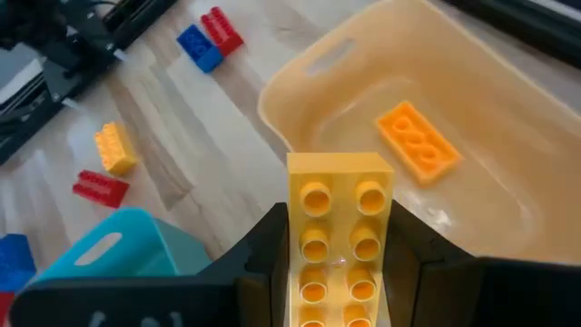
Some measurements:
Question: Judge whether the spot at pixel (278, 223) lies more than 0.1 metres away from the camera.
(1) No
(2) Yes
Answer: (1) No

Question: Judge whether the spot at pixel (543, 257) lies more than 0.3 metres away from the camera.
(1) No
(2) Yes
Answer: (1) No

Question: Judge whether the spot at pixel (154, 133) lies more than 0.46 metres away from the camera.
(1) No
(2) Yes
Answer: (1) No

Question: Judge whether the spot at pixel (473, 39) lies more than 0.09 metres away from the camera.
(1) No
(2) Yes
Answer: (2) Yes

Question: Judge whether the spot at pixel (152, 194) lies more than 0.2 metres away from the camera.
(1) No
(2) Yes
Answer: (2) Yes

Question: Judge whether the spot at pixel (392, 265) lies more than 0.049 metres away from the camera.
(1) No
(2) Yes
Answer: (2) Yes

